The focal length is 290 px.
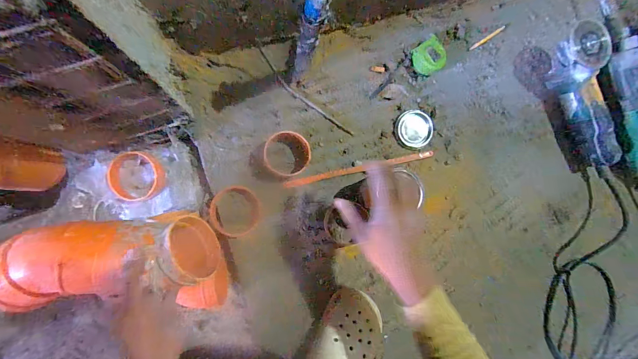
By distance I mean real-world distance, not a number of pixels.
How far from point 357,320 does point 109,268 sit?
38.6cm

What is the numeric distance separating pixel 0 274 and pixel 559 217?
88.3 cm

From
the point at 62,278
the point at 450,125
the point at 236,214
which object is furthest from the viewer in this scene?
the point at 450,125

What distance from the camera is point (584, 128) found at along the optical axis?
608 millimetres

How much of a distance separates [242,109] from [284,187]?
0.560 ft

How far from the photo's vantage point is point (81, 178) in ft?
1.768

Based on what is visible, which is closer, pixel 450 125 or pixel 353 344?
pixel 353 344

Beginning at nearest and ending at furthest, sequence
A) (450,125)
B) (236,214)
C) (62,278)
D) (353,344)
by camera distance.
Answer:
(62,278)
(353,344)
(236,214)
(450,125)

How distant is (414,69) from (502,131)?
0.241 metres

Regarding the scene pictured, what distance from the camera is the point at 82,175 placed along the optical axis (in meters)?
0.538

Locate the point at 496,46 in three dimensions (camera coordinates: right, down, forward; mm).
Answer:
(390, -291, 645)

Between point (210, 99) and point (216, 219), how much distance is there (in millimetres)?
223

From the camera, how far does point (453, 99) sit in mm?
623

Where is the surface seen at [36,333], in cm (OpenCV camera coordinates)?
(-50.6, 27.6, 52.6)

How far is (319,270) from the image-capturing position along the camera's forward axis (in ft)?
1.833

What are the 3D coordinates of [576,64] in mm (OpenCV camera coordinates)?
(516, -231, 590)

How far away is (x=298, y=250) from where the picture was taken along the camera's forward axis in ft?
1.856

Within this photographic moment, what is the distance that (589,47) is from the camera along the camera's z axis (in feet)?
1.880

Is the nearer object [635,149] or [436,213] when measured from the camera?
[436,213]

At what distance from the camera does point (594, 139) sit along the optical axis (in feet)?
1.976

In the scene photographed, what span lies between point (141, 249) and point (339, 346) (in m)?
0.356

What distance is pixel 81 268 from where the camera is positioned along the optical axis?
0.331m

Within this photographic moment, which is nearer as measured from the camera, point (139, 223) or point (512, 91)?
point (139, 223)
